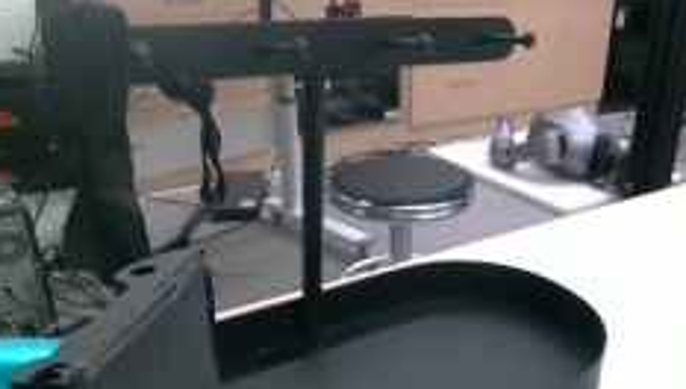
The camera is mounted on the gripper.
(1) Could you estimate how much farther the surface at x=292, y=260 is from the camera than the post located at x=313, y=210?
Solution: Looks like 5.5ft.
